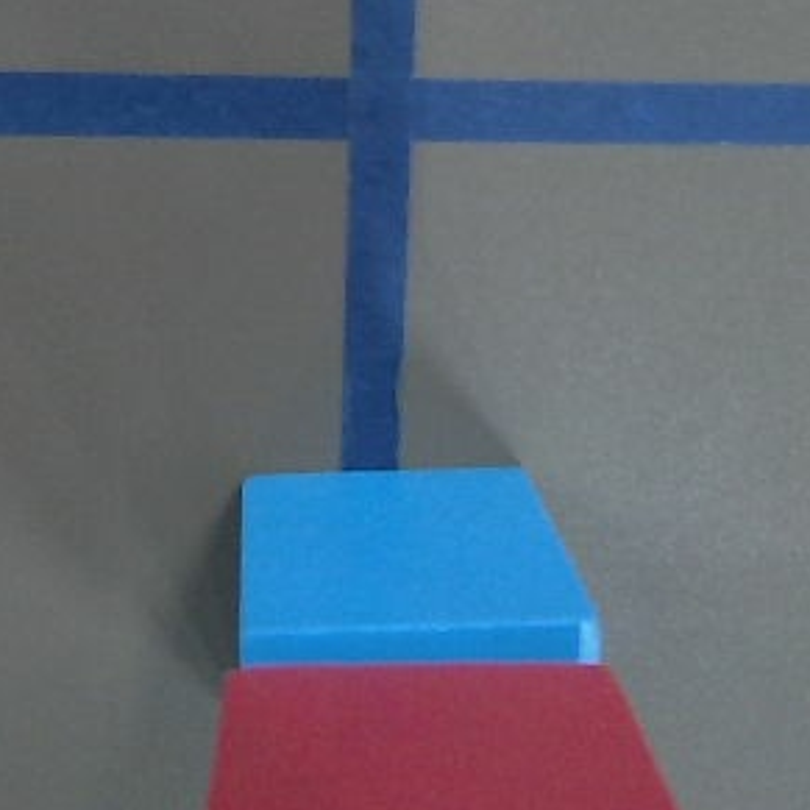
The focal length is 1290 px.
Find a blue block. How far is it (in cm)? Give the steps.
Pixel: (371, 566)
Edge pixels: (242, 568), (571, 564)
Size in the image = √((571 − 242)² + (568 − 564)²) = 329 px
Real size ≈ 4.7 cm
Depth = focal length × real size ÷ size in the image = 1290 × 4.7 ÷ 329 = 18.4 cm
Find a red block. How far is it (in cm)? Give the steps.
Pixel: (488, 769)
Edge pixels: (215, 771), (658, 771)
Size in the image = 658 − 215 = 443 px
Real size ≈ 4.8 cm
Depth = focal length × real size ÷ size in the image = 1290 × 4.8 ÷ 443 = 14.0 cm
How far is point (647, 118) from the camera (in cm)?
20.8
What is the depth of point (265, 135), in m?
0.20
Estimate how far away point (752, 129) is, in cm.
21.0
